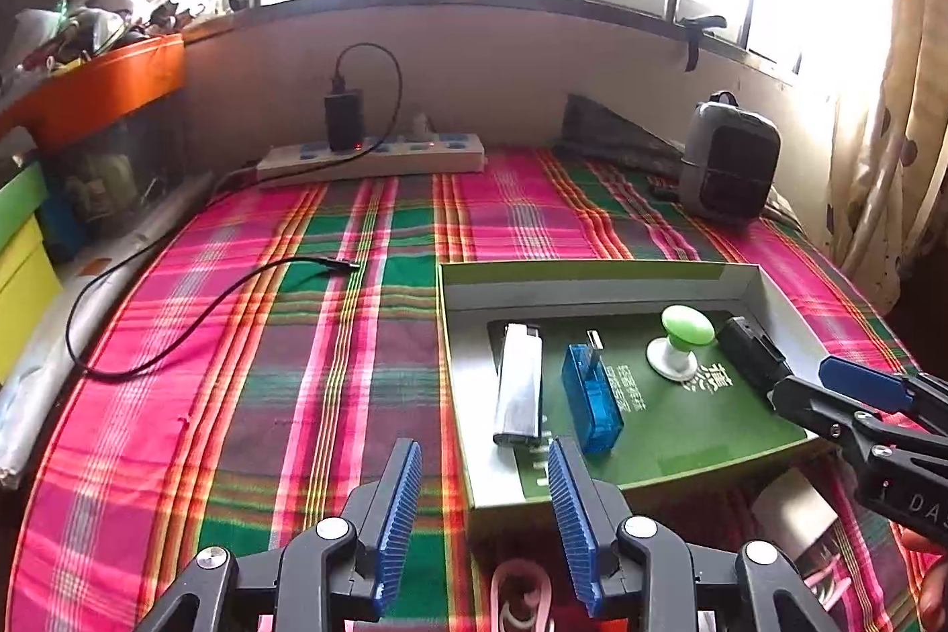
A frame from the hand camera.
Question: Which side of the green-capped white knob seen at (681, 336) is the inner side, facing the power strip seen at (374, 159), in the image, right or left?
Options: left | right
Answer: left

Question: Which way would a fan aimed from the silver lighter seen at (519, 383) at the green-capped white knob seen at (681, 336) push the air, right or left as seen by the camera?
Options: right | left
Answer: right

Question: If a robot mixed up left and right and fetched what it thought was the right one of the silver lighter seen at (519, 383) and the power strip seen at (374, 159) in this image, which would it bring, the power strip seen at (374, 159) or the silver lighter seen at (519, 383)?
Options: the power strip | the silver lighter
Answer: the power strip

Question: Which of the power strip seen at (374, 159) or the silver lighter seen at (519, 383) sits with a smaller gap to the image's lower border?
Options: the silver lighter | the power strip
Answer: the silver lighter

